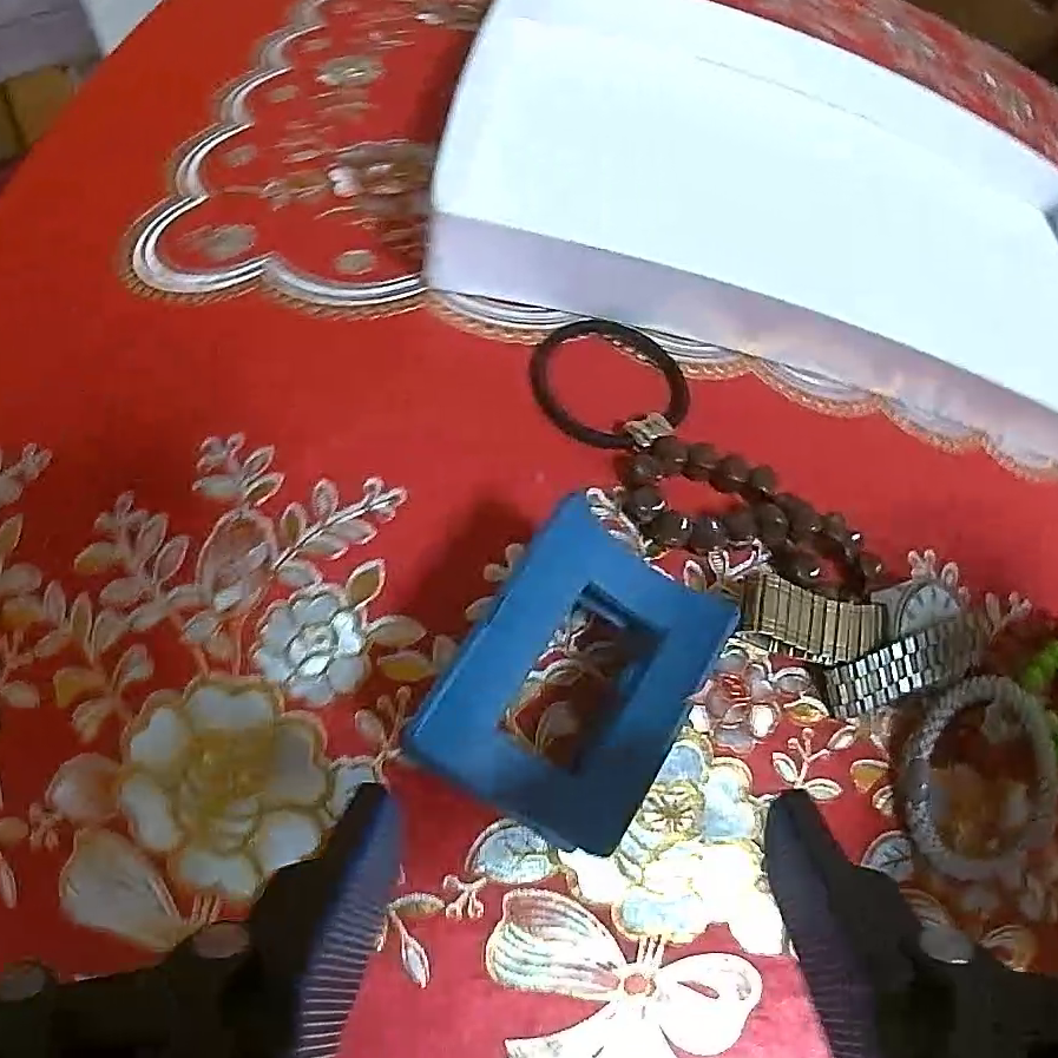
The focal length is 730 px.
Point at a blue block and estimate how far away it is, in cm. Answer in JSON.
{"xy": [677, 628], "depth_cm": 15.7}
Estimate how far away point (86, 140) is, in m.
0.187
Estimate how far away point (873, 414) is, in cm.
22.4
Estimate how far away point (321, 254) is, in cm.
19.2
